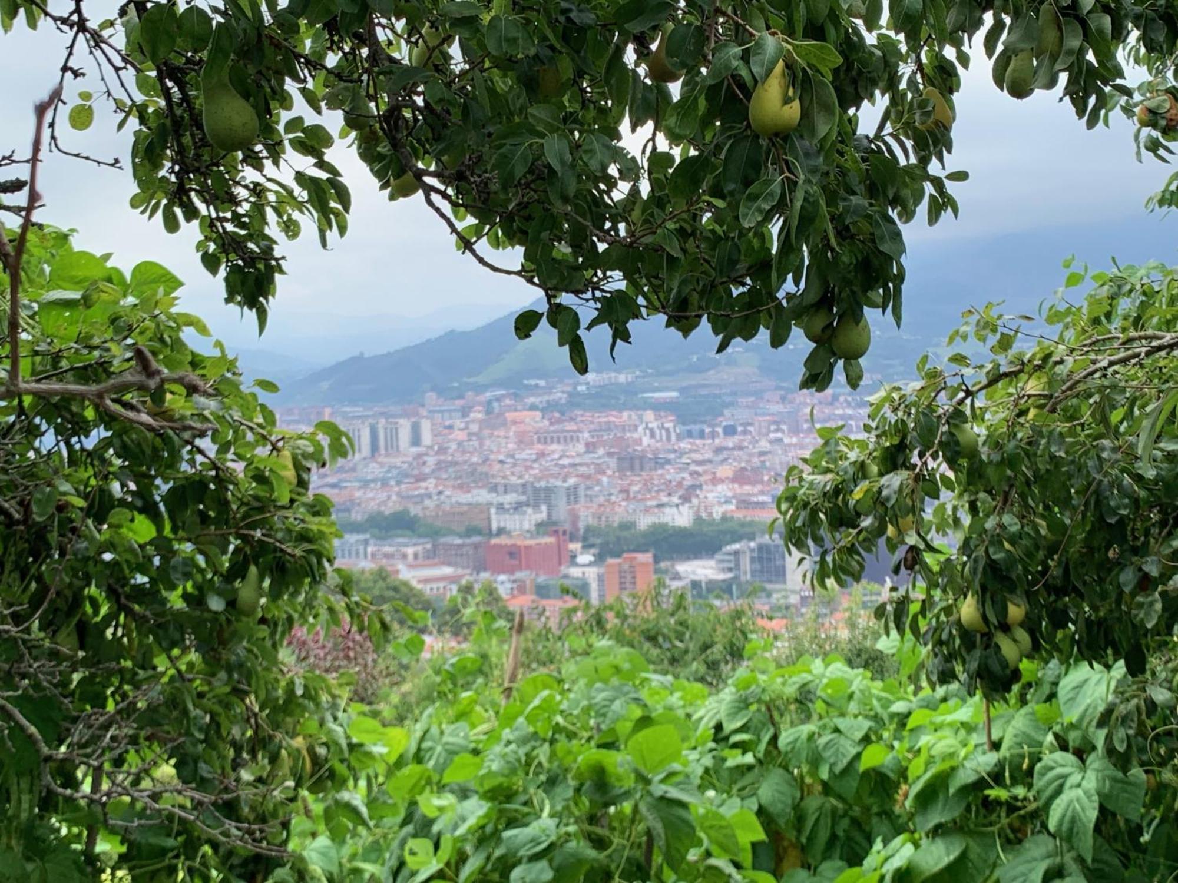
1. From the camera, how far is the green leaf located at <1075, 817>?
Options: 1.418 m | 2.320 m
2.320 m
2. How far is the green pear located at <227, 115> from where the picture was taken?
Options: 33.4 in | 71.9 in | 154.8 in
71.9 in
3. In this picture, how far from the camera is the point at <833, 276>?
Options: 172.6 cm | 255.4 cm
172.6 cm
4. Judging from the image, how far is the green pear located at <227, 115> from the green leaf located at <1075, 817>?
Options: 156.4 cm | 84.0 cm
156.4 cm
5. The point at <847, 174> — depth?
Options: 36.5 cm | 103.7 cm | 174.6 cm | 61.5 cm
174.6 cm
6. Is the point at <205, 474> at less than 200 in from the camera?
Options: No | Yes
Yes
